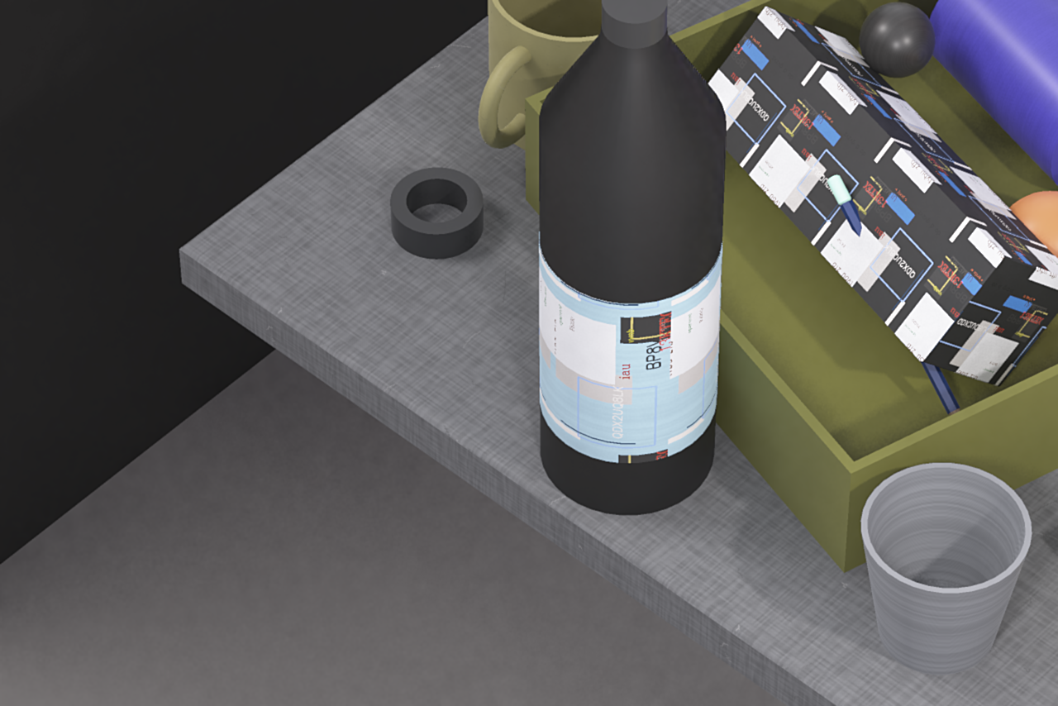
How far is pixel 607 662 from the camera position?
121.70 inches

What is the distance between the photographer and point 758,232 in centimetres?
251.1

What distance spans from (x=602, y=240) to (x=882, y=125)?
24.3cm

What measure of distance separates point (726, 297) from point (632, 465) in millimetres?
158

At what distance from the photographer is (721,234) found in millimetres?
2284

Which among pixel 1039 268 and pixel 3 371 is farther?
pixel 3 371

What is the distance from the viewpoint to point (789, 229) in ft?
8.244

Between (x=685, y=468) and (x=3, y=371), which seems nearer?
(x=685, y=468)

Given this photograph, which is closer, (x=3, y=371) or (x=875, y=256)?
(x=875, y=256)

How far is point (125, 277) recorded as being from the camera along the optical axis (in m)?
3.084

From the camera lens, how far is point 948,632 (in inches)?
89.88

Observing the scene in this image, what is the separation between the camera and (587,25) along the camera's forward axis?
2.597m

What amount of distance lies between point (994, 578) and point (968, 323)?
0.561ft

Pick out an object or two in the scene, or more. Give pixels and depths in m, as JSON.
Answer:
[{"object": "box", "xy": [901, 192], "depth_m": 2.406}]

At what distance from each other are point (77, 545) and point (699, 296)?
962mm

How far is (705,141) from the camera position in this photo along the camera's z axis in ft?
7.290

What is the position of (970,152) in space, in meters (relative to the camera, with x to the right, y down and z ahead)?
(0.235, -0.107, 2.550)

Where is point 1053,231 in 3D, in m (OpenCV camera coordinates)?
(0.266, -0.062, 2.437)
